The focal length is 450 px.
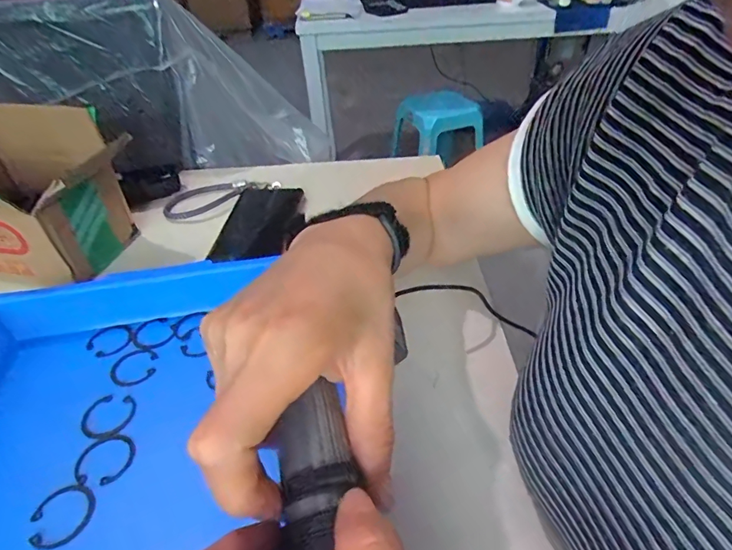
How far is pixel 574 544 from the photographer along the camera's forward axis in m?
0.205

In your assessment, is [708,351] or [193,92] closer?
[708,351]

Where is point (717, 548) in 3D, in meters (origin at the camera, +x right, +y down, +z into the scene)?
(0.114, 0.089, 0.145)

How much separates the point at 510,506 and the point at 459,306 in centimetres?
18.4

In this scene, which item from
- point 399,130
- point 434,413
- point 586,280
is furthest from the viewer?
point 399,130

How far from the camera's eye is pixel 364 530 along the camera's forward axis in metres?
0.141

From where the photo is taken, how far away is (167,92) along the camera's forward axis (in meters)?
0.619

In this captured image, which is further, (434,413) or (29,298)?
(29,298)

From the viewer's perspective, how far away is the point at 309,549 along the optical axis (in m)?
0.157

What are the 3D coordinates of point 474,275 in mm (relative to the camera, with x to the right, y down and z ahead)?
(104, 0, 425)

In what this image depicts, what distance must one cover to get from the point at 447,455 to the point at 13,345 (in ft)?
1.162

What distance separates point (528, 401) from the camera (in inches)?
9.69

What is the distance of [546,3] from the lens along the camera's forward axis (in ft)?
5.016

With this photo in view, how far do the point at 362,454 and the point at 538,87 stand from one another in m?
2.247

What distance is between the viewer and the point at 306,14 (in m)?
1.506

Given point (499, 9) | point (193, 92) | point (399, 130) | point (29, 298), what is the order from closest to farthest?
point (29, 298) → point (193, 92) → point (499, 9) → point (399, 130)

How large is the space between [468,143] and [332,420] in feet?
5.710

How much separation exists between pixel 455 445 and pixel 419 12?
5.224 ft

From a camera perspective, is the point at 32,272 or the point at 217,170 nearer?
the point at 32,272

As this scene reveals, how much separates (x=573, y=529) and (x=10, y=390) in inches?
15.77

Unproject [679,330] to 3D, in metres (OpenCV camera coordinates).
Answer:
(0.118, 0.021, 0.168)

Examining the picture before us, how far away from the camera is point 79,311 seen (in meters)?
0.380

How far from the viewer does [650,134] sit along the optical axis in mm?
203
